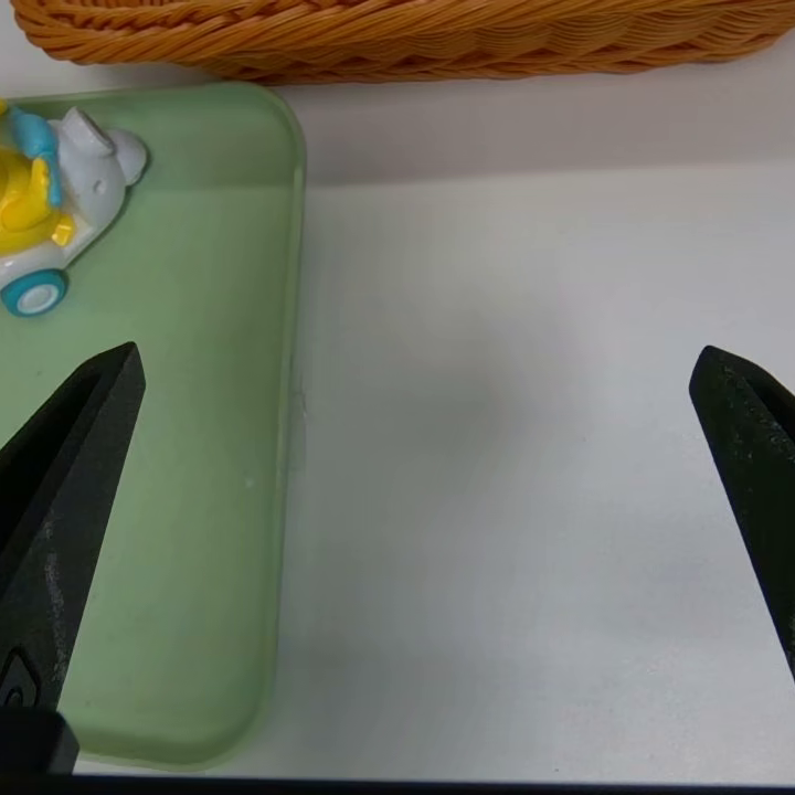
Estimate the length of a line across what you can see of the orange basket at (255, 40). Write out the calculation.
Actual size ~ 24.5 cm
Opposite edges: (32, 41), (773, 41)
Size in pixels = 773 - 32 = 741 px
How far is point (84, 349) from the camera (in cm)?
29.9
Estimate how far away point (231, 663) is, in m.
0.27
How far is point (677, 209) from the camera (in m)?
0.27
